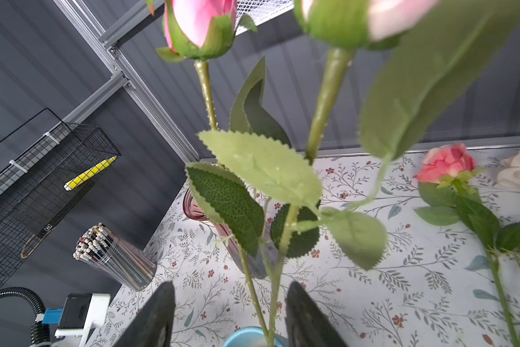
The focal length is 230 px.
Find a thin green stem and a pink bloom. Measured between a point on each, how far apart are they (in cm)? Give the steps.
Thin green stem: at (493, 258), depth ≈ 30.4 cm
Pink bloom: at (450, 160), depth ≈ 37.2 cm
Difference across the image ≈ 12.5 cm
Depth difference = 37.2 - 30.4 = 6.8 cm
Distance = √(difference across the image² + depth difference²) = √(12.5² + 6.8²) = 14.2 cm
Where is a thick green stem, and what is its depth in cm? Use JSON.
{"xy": [200, 64], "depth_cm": 12.8}
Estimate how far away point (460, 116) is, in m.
0.413
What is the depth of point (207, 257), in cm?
55.3
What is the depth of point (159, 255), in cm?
64.6
